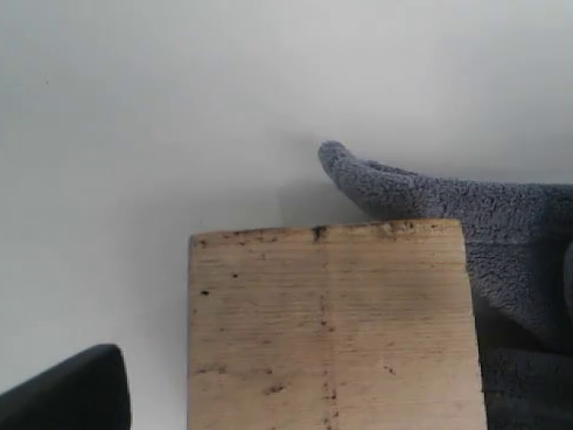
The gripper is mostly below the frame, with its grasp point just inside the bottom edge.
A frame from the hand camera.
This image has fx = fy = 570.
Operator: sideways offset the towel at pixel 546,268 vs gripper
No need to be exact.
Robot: 0.07 meters to the right
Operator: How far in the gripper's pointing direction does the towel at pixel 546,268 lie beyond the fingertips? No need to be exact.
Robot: 0.09 meters
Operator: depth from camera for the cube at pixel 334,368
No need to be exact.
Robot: 0.16 meters
